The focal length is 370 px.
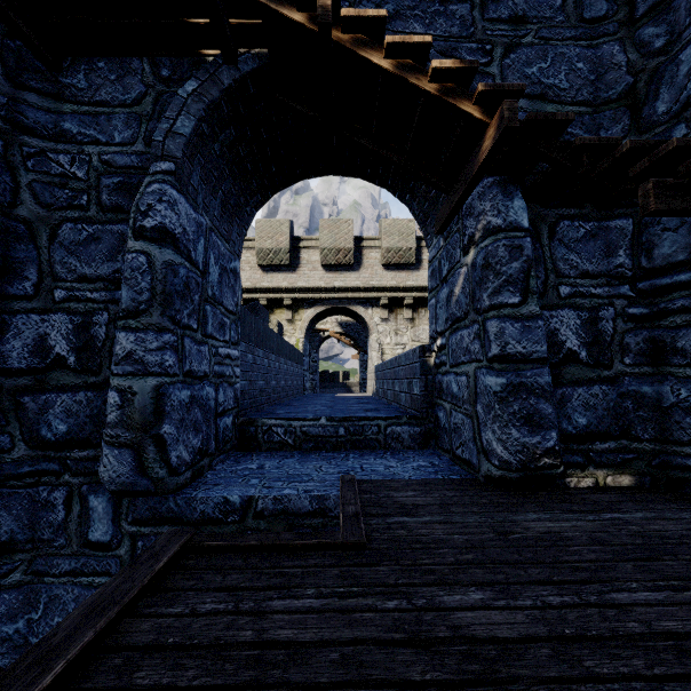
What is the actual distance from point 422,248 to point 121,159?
13116 mm

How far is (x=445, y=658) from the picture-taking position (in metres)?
1.25

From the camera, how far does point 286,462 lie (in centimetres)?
441

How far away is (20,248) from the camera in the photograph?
331 cm

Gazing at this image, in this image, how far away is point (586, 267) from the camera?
11.3 ft

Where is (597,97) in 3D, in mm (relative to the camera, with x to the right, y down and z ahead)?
(2462, -2413, 3617)

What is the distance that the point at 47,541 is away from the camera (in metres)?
3.14

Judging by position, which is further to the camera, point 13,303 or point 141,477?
point 13,303

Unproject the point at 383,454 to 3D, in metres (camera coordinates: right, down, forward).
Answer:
(0.51, 1.44, 4.79)

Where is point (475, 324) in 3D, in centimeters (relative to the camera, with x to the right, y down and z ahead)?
(127, -20, 357)

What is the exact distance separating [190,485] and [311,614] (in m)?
2.45

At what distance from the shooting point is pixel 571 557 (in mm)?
1951

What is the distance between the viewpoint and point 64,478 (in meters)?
3.19

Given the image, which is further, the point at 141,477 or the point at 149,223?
the point at 149,223

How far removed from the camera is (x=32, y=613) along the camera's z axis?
308 centimetres

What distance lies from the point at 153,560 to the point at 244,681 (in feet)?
3.08

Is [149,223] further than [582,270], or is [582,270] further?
[582,270]

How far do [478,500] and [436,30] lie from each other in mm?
4417

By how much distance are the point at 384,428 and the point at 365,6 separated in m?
4.77

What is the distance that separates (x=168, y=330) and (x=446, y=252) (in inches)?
127

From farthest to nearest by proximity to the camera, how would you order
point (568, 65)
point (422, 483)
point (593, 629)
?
point (568, 65) → point (422, 483) → point (593, 629)

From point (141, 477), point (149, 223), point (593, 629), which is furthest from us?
point (149, 223)

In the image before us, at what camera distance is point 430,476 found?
3736mm
